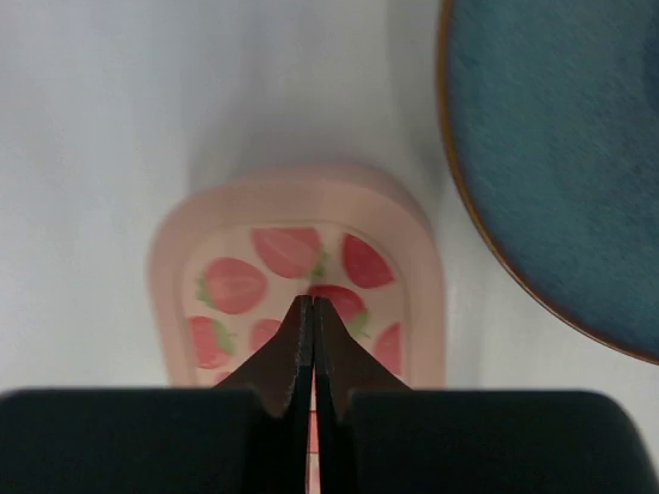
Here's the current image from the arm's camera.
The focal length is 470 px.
If I'm looking through this camera, how far away is the surface at (405, 161)? A rough figure will do.
=> 0.18 meters
Tell me the distance between the camera and the surface at (2, 4). A rough figure will do.
=> 0.19 meters
Give me the depth of the surface at (623, 369). A rough figure will do.
=> 0.20 meters
